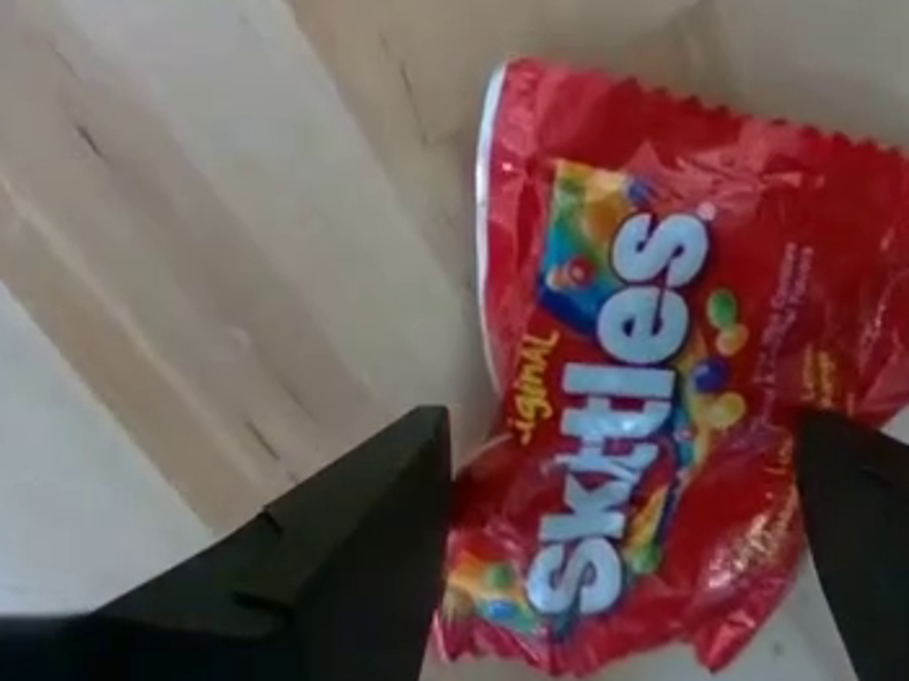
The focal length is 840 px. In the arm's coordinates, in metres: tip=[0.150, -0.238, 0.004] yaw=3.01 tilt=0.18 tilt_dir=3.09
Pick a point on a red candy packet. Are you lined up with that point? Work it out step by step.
Red candy packet: at (726, 252)
Where the gripper would land: (629, 445)
Offset right in the picture ≈ 0.012 m
Offset up in the picture ≈ 0.026 m
Picture right, in the arm's axes = (cos(yaw), sin(yaw)) = (cos(3.01), sin(3.01)) = (-0.991, 0.131)
Picture up, in the arm's axes = (-sin(yaw), cos(yaw)) = (-0.131, -0.991)
Move = offset right × picture right + offset up × picture up = 0.012 × (-0.991, 0.131) + 0.026 × (-0.131, -0.991) = (-0.015, -0.024) m
New position = tip + move = (0.150, -0.238) + (-0.015, -0.024) = (0.135, -0.262) m
Distance to move = √((-0.015)² + (-0.024)²) = 0.028 m
Lined up (within 0.02 m)? 0.028 ≥ 0.02, so no
